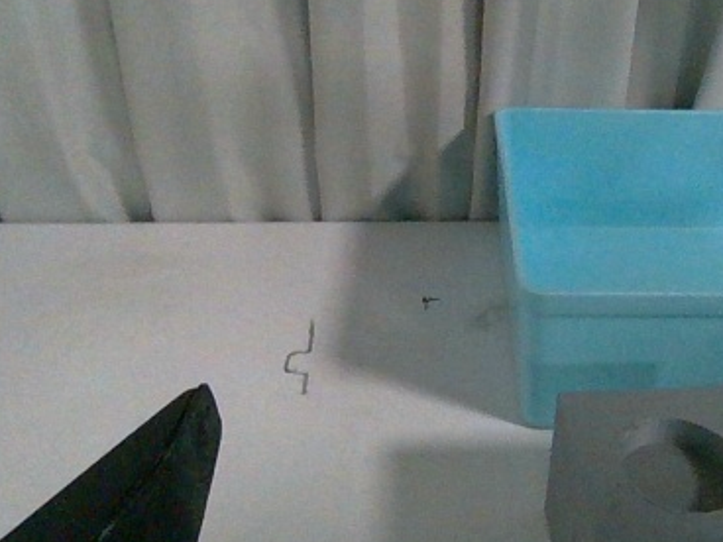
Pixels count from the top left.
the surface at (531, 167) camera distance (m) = 0.588
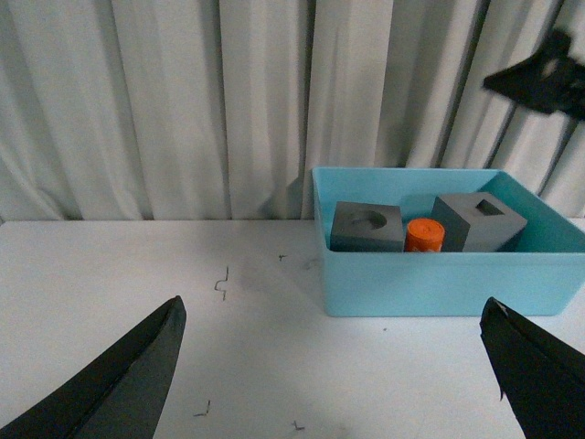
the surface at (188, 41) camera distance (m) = 0.472
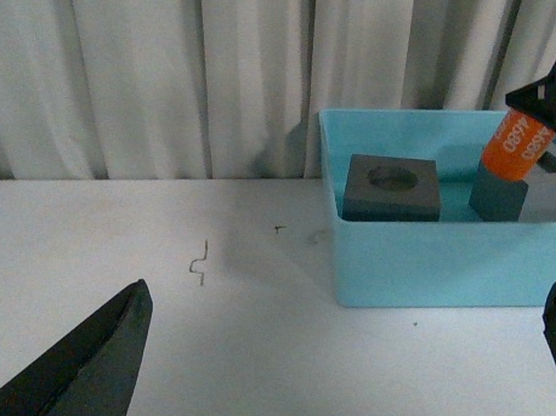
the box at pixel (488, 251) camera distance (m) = 0.398
